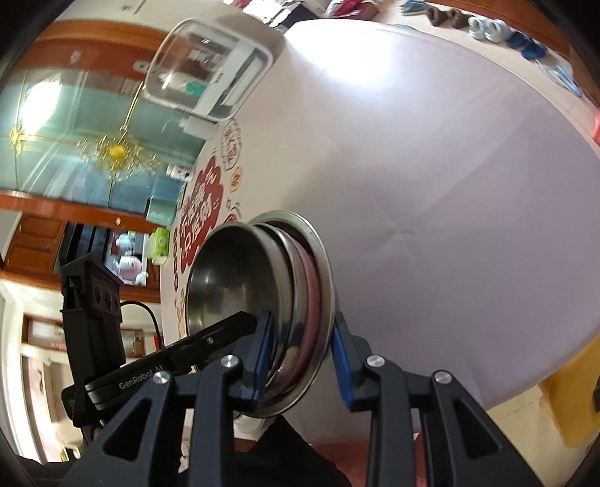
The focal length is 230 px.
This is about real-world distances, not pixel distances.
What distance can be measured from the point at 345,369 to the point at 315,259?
65 mm

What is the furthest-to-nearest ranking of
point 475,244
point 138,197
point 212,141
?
point 138,197 > point 212,141 > point 475,244

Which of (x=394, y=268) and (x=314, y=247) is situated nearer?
(x=314, y=247)

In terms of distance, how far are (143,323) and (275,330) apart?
2096mm

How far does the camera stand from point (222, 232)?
0.539 feet

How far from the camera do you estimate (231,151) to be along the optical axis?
48.5 centimetres

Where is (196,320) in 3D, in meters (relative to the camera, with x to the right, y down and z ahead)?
(-0.096, 0.057, 0.190)

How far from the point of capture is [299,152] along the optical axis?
0.295 metres

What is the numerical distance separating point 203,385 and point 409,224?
0.596ft

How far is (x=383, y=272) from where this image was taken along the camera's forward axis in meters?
0.190

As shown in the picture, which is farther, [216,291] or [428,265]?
[216,291]

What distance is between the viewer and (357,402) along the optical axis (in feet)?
0.222

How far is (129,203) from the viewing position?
80.8 centimetres

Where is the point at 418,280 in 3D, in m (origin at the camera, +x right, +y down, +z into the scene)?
(0.093, 0.017, 0.165)

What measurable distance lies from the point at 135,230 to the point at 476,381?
50.65 inches

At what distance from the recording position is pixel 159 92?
0.391 meters

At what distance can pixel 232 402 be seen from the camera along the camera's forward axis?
6.7 centimetres

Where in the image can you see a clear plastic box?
(209,67)
